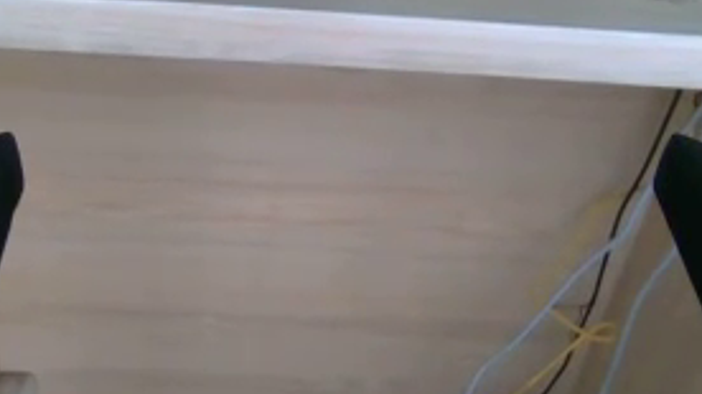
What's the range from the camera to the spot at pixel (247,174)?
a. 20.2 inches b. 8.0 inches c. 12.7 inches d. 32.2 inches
d. 32.2 inches
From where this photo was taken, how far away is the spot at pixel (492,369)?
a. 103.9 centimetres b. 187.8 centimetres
a. 103.9 centimetres
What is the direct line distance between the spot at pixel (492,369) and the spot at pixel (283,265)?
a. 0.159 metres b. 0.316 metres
b. 0.316 metres
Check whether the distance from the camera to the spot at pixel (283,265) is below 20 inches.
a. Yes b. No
b. No
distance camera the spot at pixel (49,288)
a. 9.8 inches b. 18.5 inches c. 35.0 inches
c. 35.0 inches
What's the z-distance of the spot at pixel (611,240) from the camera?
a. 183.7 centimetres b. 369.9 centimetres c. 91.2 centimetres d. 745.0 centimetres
c. 91.2 centimetres
